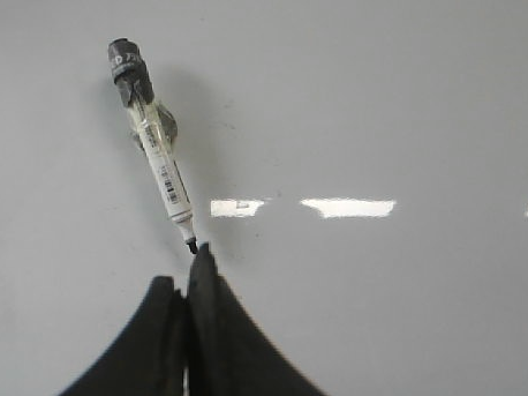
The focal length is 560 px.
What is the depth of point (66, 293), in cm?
35.1
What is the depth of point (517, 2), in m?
0.378
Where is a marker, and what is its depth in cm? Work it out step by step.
Pixel: (152, 122)
Edge pixels: (118, 39), (192, 219)
Size in the image = √((192 - 118)² + (219 - 39)²) = 195 px
Real size ≈ 11.8 cm
Distance from the camera = focal length · real size / size in the image = 560 · 11.8 / 195 = 33.9 cm
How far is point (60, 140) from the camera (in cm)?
36.4
